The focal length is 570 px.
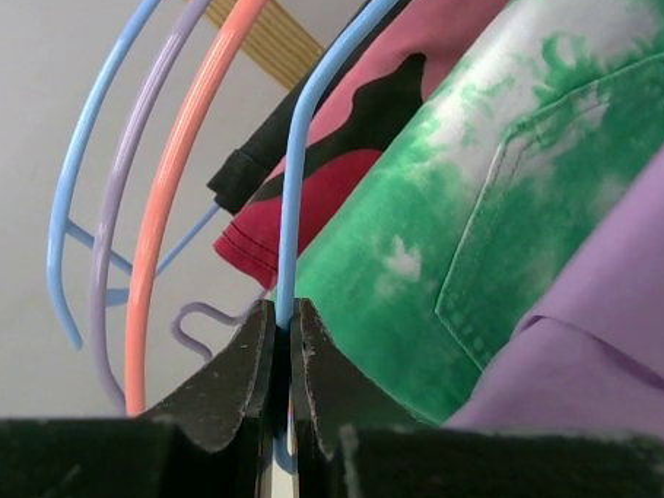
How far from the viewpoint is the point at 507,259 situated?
22.4cm

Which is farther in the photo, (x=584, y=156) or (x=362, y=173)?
(x=362, y=173)

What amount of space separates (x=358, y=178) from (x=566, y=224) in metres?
0.091

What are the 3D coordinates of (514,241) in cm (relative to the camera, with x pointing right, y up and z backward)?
(7.0, 0.3, -22.3)

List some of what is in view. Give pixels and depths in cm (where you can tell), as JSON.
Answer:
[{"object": "blue wire", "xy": [336, 63]}, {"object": "trousers", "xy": [658, 355], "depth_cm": 17.1}]

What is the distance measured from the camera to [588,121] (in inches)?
8.58

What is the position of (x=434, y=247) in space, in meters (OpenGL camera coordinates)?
(0.037, 0.001, -0.212)

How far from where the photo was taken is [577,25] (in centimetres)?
20.7

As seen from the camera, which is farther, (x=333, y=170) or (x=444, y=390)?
(x=333, y=170)

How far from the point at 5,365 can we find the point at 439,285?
60.2 centimetres

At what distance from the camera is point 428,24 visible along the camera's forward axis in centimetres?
26.3

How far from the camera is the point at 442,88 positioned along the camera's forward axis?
21.6 centimetres

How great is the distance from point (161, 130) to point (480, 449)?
60.7 centimetres

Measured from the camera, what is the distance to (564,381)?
0.173m

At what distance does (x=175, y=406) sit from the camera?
79 mm

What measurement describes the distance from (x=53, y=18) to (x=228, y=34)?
1.417 feet

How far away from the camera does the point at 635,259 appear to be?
0.553 feet

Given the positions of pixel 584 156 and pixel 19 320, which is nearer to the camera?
pixel 584 156
